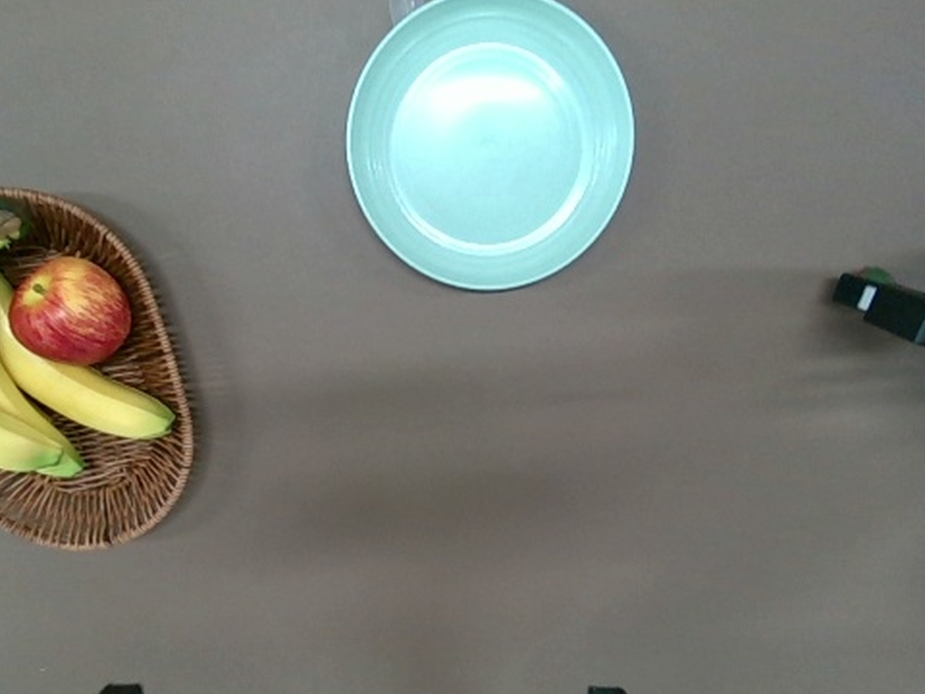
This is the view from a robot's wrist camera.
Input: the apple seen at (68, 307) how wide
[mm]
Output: roughly 74mm
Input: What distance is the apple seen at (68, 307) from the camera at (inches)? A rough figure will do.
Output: roughly 20in
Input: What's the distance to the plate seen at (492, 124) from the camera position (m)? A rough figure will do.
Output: roughly 0.52m
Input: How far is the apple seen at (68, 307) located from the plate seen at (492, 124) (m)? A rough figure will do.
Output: roughly 0.32m
